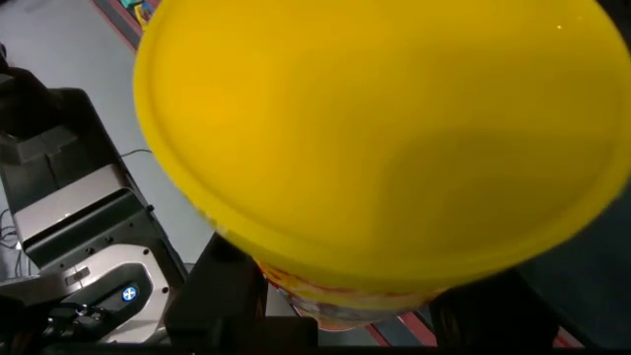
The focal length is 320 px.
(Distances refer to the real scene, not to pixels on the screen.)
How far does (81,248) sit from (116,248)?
0.05 meters

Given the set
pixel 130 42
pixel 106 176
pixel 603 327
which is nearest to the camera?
pixel 603 327

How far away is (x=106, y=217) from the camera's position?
0.44 meters

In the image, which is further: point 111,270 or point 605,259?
point 111,270

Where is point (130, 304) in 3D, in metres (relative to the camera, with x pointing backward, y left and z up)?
(-0.388, 0.220, -0.150)

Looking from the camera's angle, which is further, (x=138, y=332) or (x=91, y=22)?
(x=91, y=22)

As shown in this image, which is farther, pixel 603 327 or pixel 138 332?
pixel 138 332

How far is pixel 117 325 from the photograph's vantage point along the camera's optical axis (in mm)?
375

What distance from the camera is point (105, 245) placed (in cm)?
42.6

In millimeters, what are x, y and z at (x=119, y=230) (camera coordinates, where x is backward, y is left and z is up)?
(-439, 263, -70)

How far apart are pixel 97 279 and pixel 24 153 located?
9.23 inches

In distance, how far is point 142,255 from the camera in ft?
1.35

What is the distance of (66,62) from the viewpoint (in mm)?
1798

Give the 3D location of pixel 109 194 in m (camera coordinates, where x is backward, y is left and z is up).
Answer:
(-0.441, 0.278, -0.022)

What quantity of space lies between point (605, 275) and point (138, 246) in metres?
0.47

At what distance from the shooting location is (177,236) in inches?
51.05

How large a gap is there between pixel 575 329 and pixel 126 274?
443 mm

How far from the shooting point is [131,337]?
0.37m

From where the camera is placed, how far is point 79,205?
17.02 inches

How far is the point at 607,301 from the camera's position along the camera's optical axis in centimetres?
20.6

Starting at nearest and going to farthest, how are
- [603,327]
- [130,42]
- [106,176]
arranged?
1. [603,327]
2. [106,176]
3. [130,42]

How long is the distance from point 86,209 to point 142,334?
187mm

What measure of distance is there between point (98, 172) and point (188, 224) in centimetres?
89.1
